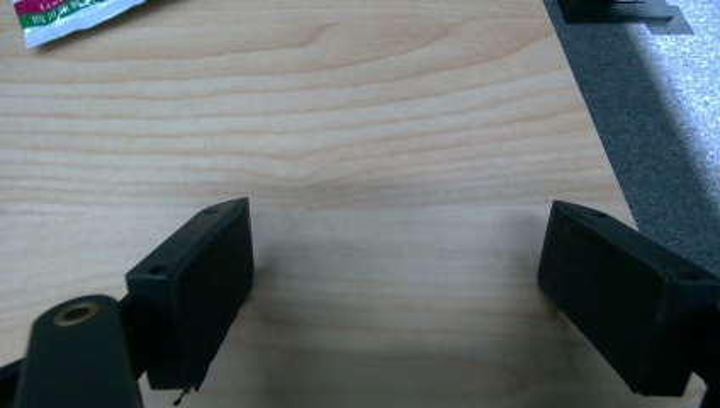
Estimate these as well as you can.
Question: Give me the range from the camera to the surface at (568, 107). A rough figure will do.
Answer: 13cm

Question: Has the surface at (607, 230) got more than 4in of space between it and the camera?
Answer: No

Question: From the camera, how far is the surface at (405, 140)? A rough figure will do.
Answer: 13cm

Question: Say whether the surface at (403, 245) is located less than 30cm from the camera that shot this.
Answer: Yes

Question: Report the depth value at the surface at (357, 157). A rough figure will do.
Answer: 12cm

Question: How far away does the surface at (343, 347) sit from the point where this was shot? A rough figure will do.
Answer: 10cm

